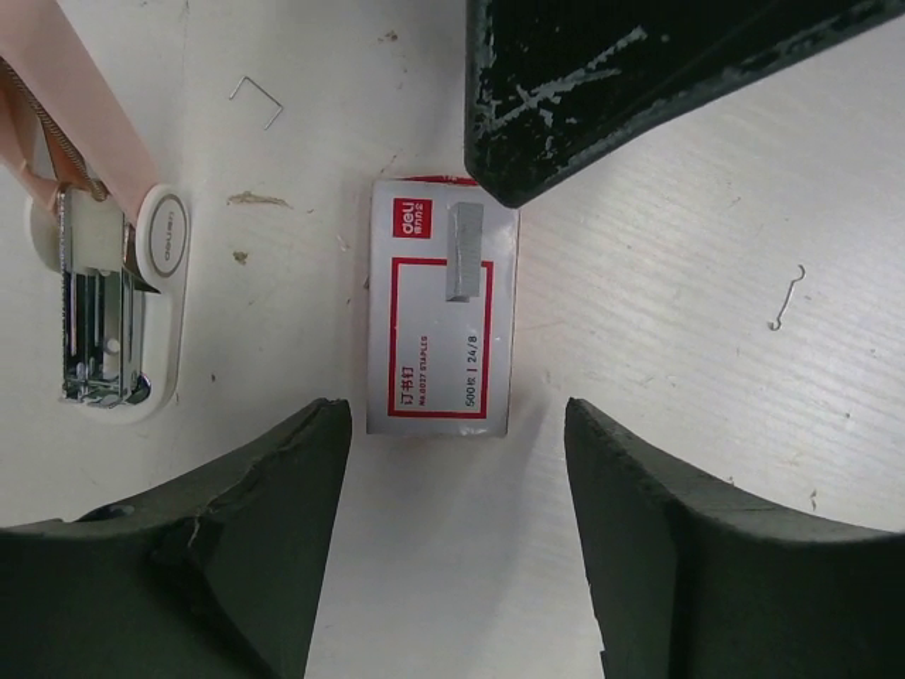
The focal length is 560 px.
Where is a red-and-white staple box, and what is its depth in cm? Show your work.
Pixel: (441, 314)
Endpoints: (436, 434), (446, 175)
Span in the image = √((446 − 436)² + (434 − 175)²) = 259 px
True span ≈ 6.9 cm
Distance from the camera = focal length × true span / span in the image = 560 × 6.9 / 259 = 14.9 cm
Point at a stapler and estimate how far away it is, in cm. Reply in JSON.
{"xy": [102, 276], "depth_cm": 13.6}
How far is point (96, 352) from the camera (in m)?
0.140
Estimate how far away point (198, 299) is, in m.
0.155
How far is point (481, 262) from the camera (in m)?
0.146
